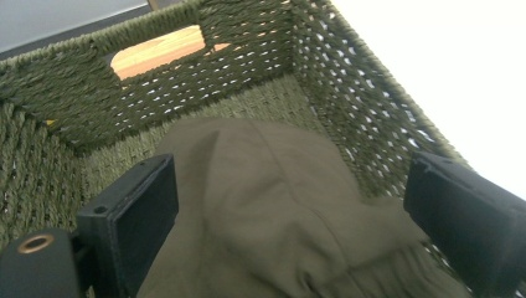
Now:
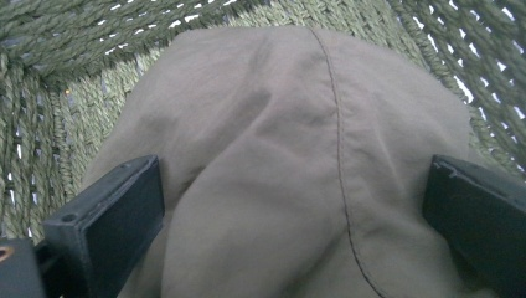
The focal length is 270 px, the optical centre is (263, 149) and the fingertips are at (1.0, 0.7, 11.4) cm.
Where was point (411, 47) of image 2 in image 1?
[318, 126]
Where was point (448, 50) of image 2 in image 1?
[338, 130]
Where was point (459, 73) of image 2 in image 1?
[344, 144]
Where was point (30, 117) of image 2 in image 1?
[69, 176]
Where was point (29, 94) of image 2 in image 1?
[68, 160]
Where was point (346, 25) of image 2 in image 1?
[279, 112]
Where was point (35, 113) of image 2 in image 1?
[71, 173]
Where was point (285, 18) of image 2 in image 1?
[240, 107]
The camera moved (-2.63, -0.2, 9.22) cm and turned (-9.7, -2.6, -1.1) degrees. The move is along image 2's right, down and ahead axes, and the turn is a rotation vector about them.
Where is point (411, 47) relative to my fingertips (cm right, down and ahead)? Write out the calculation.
Same point in image 1: (318, 126)
Lens distortion: small
With the camera's turn undone = (318, 126) rotated by (9.7, 2.6, 1.1) degrees = (334, 80)
Shift in x = 334 − 411 = -77 px
Pixels from centre = 334 − 263 = 71 px
Depth = (focal length × move right − pixels from centre × move ahead) ÷ shift = (270 × (-2.63) − 71 × 9.22) ÷ (-77) = (-710.1 − 654.62) ÷ (-77) = -1364.72 ÷ (-77) = 17.7 cm
Right of the camera = (x − centre x) × depth ÷ focal length = (411 − 263) × 17.7 ÷ 270 = 9.7 cm
Down from the camera = (y − centre y) × depth ÷ focal length = (47 − 149) × 17.7 ÷ 270 = -6.7 cm
From the fingertips = (right, down, depth) − fingertips = (9.7, -6.7, 17.7) − (1.0, 0.7, 11.4) = (8.7, -7.4, 6.3) cm
Between the fingers? no
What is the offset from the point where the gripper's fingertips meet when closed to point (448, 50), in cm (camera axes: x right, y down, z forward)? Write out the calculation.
Same point in image 1: (338, 130)
Lens distortion: small
With the camera's turn undone = (338, 130) rotated by (9.7, 2.6, 1.1) degrees = (354, 84)
Shift in x = 354 − 448 = -94 px
Pixels from centre = 354 − 263 = 91 px
Depth = (focal length × move right − pixels from centre × move ahead) ÷ shift = (270 × (-2.63) − 91 × 9.22) ÷ (-94) = (-710.1 − 839.02) ÷ (-94) = -1549.12 ÷ (-94) = 16.5 cm
Right of the camera = (x − centre x) × depth ÷ focal length = (448 − 263) × 16.5 ÷ 270 = 11.3 cm
Down from the camera = (y − centre y) × depth ÷ focal length = (50 − 149) × 16.5 ÷ 270 = -6.0 cm
From the fingertips = (right, down, depth) − fingertips = (11.3, -6.0, 16.5) − (1.0, 0.7, 11.4) = (10.3, -6.7, 5.1) cm
Between the fingers? no
